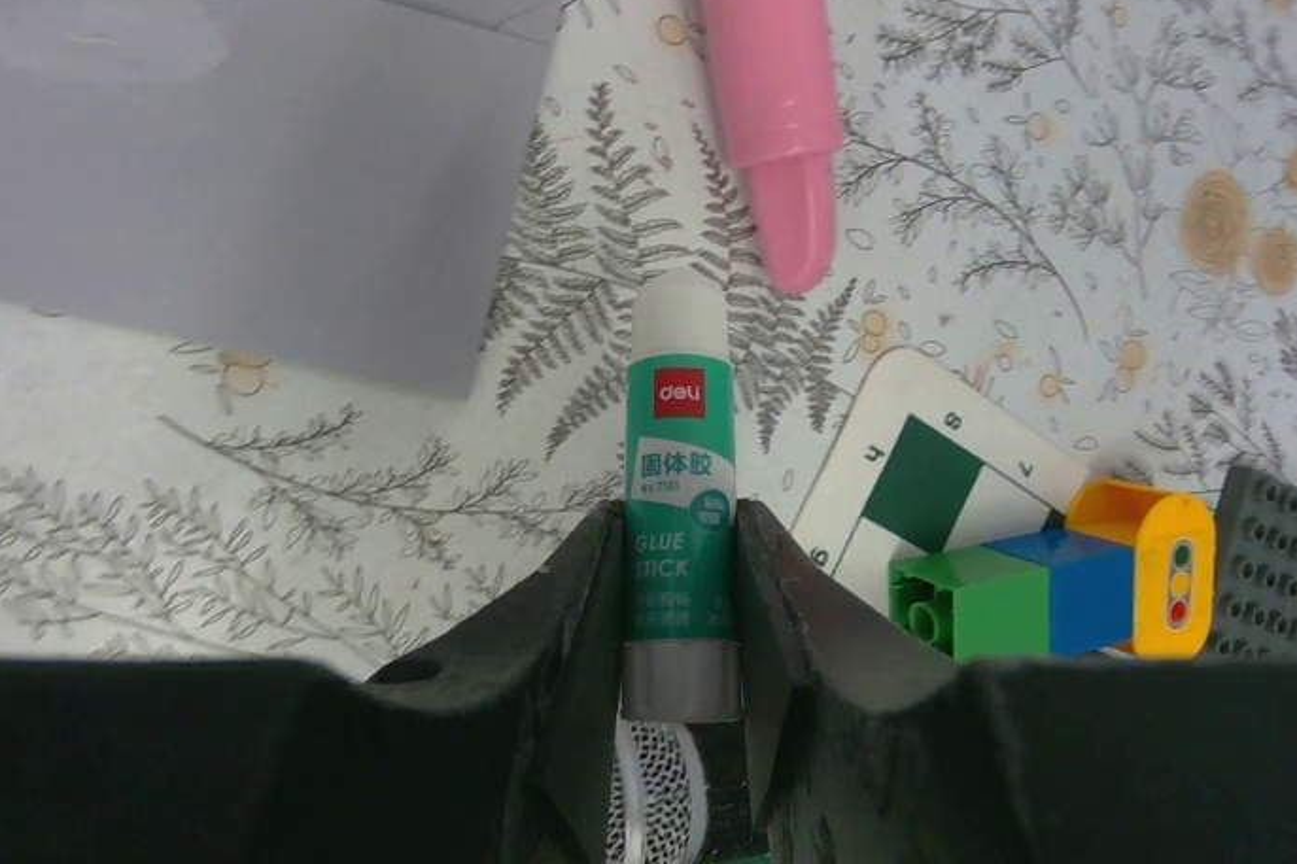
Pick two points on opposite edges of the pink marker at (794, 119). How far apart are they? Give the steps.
True size: about 3.1 cm
Endpoints: (719, 129), (837, 114)
Apparent size = sqrt((837 - 719)^2 + (129 - 114)^2) = 119 px
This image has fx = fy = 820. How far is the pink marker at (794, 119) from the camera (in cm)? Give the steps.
Distance = focal length * true size / apparent size = 820 * 3.1 / 119 = 21.4 cm
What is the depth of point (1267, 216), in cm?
32.7
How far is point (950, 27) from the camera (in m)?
0.26
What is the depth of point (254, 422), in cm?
19.7
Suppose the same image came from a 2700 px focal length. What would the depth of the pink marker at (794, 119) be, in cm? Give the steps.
Distance = focal length * true size / apparent size = 2700 * 3.1 / 119 = 70.3 cm
